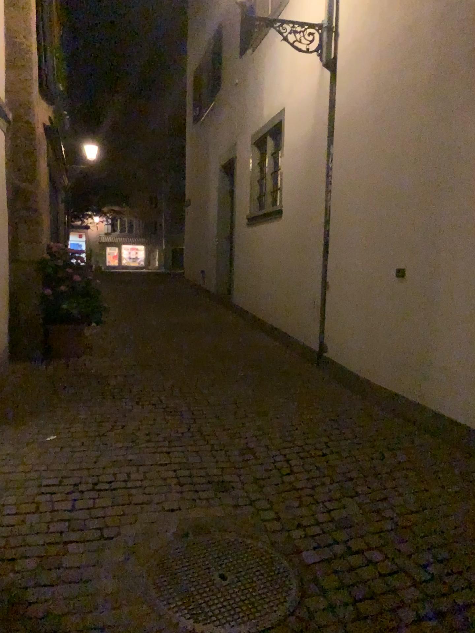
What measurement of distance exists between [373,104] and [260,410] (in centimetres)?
289

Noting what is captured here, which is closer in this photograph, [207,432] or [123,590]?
[123,590]

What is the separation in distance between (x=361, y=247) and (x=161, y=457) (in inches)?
104

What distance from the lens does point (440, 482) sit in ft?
10.8

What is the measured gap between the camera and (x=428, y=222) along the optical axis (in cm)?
411

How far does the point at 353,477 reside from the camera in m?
3.40

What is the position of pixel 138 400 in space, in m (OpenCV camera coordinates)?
(-0.89, 0.83, 4.82)

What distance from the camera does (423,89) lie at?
417 centimetres

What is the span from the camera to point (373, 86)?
4.66 m

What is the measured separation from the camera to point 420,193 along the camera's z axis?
4215 millimetres

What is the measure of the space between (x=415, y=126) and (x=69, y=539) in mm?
3836

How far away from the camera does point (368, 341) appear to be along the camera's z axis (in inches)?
191

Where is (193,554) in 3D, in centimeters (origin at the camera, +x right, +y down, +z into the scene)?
(-22, 121, 262)

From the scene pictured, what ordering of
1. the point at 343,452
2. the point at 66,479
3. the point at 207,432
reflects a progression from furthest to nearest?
the point at 207,432, the point at 343,452, the point at 66,479

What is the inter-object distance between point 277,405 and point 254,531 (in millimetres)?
1978

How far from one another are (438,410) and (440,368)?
33 centimetres

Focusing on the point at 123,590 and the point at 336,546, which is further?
the point at 336,546

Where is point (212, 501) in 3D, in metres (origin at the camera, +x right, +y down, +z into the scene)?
(-0.14, 1.14, 3.11)

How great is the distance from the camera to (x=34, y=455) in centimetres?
356

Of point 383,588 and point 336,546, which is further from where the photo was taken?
point 336,546

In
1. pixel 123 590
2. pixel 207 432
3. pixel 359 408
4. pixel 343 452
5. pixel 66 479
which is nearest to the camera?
pixel 123 590

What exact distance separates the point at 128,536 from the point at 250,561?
636 millimetres

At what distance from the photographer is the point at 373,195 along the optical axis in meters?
4.69
